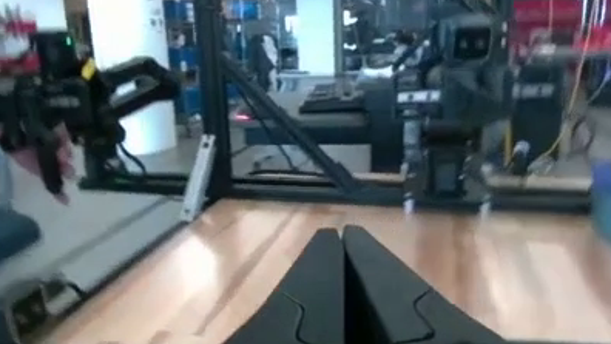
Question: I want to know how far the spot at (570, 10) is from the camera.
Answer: 482.1 cm from the camera.

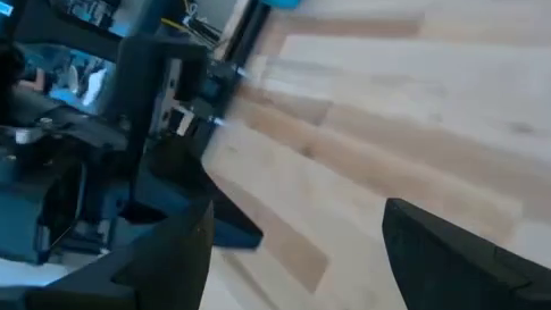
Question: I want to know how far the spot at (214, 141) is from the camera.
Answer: 74.0 cm from the camera.

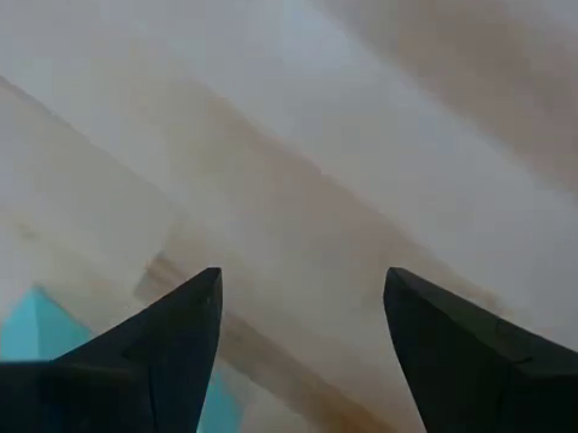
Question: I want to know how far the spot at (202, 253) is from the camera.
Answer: 15.4 cm from the camera.

